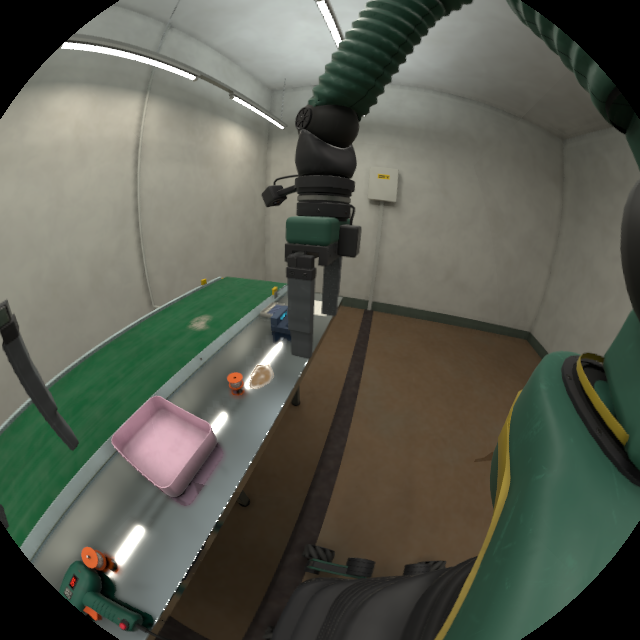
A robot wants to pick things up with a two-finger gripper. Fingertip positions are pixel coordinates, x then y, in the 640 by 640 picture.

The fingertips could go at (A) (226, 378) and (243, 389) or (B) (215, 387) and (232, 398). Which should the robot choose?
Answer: A

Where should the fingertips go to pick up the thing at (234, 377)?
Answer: [[224, 385], [247, 380]]

